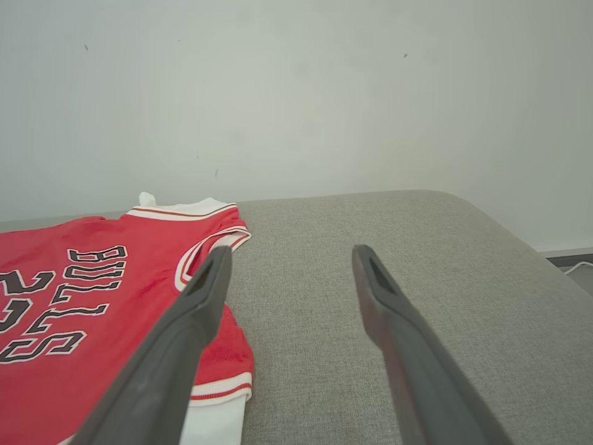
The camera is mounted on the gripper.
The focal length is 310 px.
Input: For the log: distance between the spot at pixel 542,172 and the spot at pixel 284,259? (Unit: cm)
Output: 67.8 cm
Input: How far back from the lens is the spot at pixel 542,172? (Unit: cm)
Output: 66.2 cm
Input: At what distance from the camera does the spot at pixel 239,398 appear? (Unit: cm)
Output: 19.1 cm
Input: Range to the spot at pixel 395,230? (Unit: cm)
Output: 37.4 cm
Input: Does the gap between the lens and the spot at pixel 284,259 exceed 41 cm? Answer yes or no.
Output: no
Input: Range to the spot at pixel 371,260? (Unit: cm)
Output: 9.8 cm
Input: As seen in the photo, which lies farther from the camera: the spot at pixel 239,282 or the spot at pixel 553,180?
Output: the spot at pixel 553,180
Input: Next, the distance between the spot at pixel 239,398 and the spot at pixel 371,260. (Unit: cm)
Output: 14.8 cm
